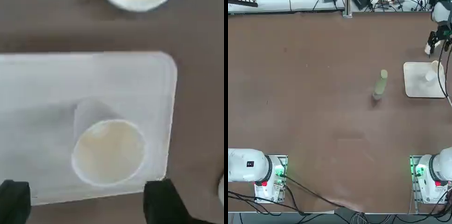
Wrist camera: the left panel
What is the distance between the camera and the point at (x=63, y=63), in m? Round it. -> 0.33 m from the camera.
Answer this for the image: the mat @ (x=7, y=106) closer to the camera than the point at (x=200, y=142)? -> Yes
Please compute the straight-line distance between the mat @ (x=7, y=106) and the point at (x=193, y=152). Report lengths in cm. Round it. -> I get 29 cm.
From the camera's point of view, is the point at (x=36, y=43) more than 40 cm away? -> No
